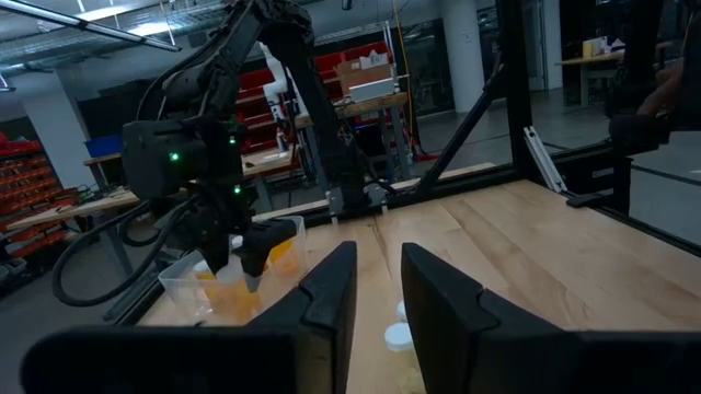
What is the fingertip distance to the white cap at (398, 334)? A rough figure will do. Tell me briefly.
Answer:
Looks like 26 cm.
